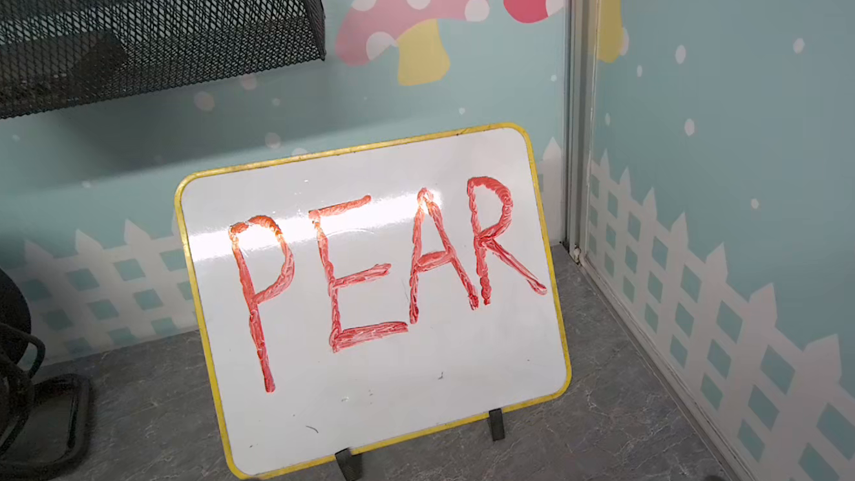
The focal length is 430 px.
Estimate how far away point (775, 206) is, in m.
0.353
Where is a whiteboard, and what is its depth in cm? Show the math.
Location: (373, 372)
Opposite edges: (201, 330), (552, 265)
Apparent span = √((552 − 201)² + (330 − 265)²) = 357 px
Physical span ≈ 35.2 cm
Depth = focal length × physical span / apparent span = 430 × 35.2 / 357 = 42.4 cm
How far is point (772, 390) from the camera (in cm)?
39.9
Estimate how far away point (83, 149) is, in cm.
53.4
